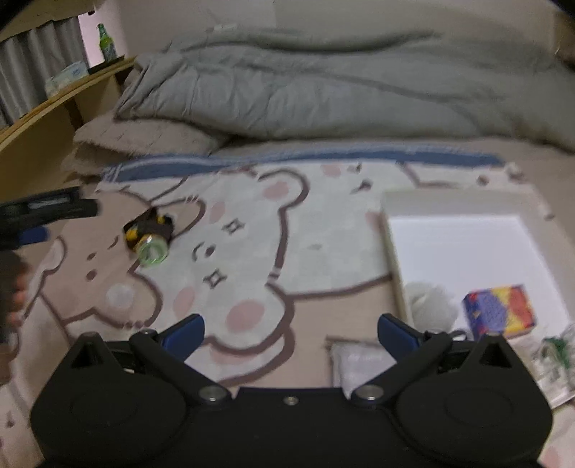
pixel (412, 100) camera distance: 21 inches
more distant of pixel (253, 124) / pixel (349, 233): pixel (253, 124)
less depth (pixel (256, 268) vs pixel (168, 96)): pixel (256, 268)
depth to pixel (226, 262): 14 inches
real distance pixel (168, 96) to pixel (256, 268): 19 inches
depth to pixel (133, 286): 14 inches
